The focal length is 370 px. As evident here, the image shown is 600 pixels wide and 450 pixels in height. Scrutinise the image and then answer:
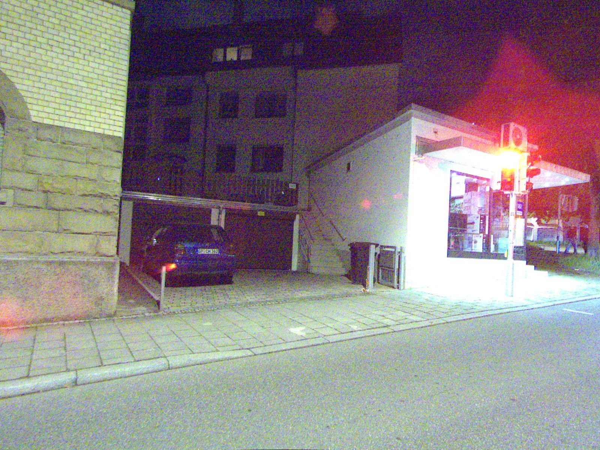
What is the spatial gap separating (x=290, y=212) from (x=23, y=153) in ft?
30.7

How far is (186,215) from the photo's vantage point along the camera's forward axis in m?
12.4

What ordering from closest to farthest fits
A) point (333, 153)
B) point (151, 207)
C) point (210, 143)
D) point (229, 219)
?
point (151, 207) < point (229, 219) < point (333, 153) < point (210, 143)

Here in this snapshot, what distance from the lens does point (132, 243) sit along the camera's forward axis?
11659 millimetres

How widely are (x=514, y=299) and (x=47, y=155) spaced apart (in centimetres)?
899

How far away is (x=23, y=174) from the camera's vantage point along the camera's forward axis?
16.0ft

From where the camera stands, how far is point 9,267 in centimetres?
477

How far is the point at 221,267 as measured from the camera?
27.1 ft

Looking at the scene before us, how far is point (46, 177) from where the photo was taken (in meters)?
5.01

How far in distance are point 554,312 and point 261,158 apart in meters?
15.7

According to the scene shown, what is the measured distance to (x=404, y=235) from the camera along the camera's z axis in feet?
29.8

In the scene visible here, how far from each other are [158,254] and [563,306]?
28.0ft

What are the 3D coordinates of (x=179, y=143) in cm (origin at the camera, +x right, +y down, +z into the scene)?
(-627, -408, 1900)

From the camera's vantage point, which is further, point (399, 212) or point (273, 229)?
point (273, 229)

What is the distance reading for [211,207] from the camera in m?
12.7

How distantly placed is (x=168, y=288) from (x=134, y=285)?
0.75 m

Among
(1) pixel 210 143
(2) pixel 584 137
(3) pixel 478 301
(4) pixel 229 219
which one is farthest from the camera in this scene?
(1) pixel 210 143

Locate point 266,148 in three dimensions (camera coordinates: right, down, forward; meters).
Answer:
(-1.69, -3.74, 18.74)

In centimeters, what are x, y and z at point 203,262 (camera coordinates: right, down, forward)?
(-212, 79, 802)

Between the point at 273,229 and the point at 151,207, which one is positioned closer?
the point at 151,207

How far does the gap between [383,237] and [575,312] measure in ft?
14.1

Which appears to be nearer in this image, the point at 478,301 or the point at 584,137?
the point at 478,301

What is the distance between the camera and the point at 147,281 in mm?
8001
